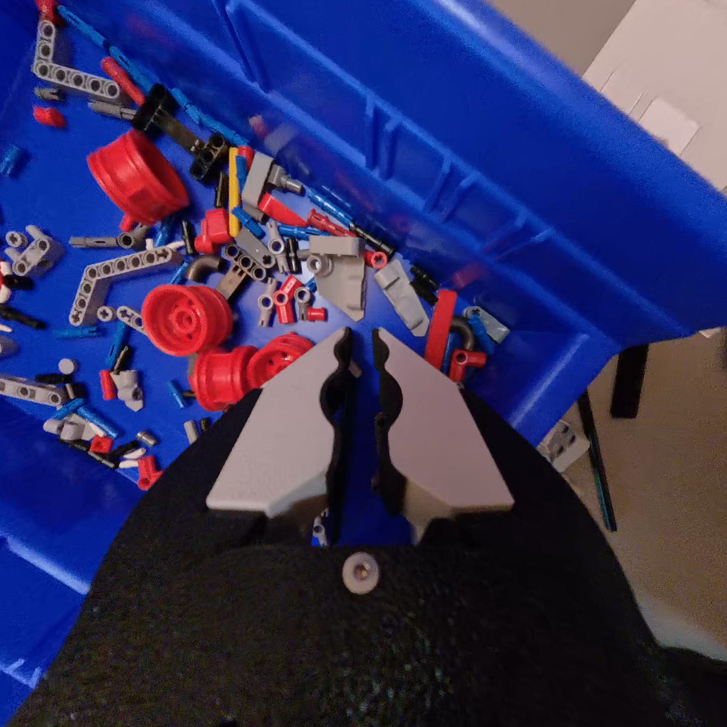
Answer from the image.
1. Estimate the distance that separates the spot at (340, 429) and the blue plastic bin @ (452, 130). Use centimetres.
They're about 13.0 centimetres apart.
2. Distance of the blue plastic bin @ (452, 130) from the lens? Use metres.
0.069 metres from the camera.
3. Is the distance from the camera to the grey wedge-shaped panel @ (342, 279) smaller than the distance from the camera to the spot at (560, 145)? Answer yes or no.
No
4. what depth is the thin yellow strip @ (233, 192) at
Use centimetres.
The depth is 14.4 centimetres.
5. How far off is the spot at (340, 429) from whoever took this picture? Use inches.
Estimated at 6.3 inches.
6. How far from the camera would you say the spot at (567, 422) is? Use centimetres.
It's about 15.5 centimetres away.
